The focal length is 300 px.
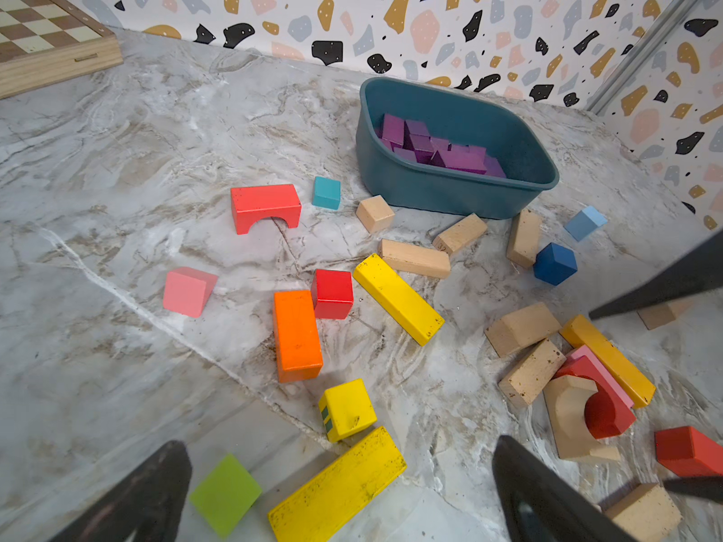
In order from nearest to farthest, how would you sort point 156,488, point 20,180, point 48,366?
point 156,488 → point 48,366 → point 20,180

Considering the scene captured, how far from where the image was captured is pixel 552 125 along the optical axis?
2.091 feet

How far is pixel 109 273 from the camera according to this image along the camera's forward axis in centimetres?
21.7

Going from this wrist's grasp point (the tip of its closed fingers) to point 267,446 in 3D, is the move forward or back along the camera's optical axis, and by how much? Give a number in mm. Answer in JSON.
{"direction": "forward", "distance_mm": 100}

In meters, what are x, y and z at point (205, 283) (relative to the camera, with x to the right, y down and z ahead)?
(-0.119, 0.009, 0.222)

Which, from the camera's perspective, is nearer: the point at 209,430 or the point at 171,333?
the point at 209,430

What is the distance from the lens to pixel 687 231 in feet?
1.812

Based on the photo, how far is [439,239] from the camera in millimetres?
335

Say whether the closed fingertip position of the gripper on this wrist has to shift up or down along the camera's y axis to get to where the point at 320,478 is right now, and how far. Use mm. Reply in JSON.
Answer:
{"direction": "down", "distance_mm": 67}

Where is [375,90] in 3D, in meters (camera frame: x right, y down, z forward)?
(0.015, -0.212, 0.391)

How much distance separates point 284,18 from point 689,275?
0.564 meters

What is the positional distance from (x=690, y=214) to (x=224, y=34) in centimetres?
84.8

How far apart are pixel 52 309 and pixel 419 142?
383mm

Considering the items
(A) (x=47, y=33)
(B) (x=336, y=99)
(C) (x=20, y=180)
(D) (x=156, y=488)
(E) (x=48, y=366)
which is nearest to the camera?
(D) (x=156, y=488)

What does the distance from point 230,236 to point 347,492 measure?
0.683ft

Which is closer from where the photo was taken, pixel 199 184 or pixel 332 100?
pixel 199 184

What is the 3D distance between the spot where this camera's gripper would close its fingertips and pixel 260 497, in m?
0.128

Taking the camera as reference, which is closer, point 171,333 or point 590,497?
point 171,333

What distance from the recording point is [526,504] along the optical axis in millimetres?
81

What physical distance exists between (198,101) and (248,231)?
0.193 m

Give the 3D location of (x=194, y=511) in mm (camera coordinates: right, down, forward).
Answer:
(-96, 130, 166)

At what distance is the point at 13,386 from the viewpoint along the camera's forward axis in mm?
166

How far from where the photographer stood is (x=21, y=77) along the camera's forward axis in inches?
11.00

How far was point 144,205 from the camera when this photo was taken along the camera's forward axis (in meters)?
0.257

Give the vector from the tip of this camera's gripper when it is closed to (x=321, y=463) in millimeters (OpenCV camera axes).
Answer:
(-21, 67, 105)

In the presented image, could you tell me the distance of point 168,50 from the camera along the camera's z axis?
0.385 m

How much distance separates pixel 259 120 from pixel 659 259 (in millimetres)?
590
